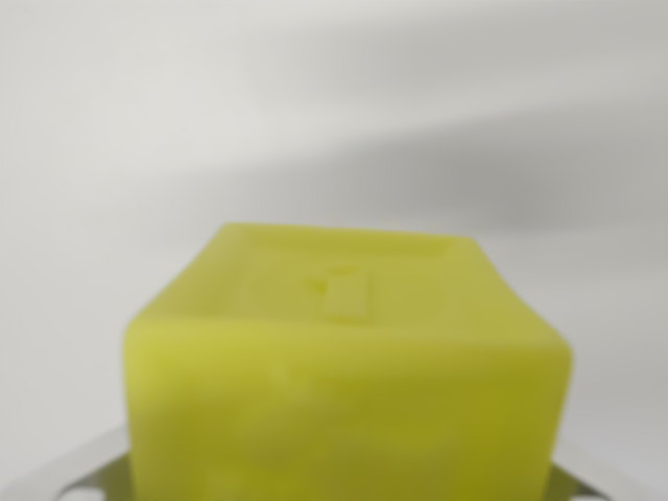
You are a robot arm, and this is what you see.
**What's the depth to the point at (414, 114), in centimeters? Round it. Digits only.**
27

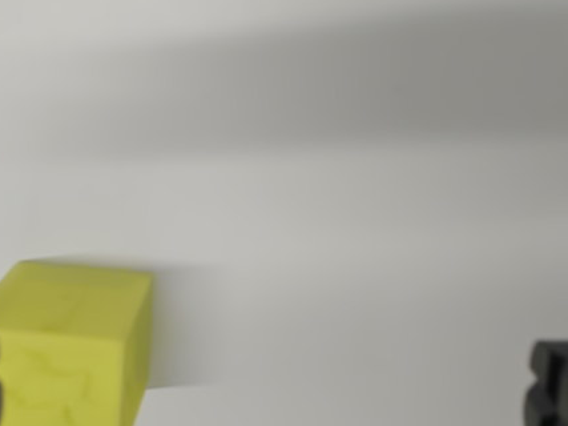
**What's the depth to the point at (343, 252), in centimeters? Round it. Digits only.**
27

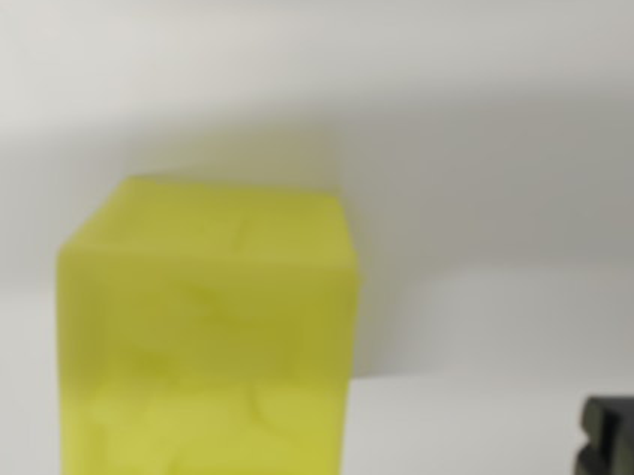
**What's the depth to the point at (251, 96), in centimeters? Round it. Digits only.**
18

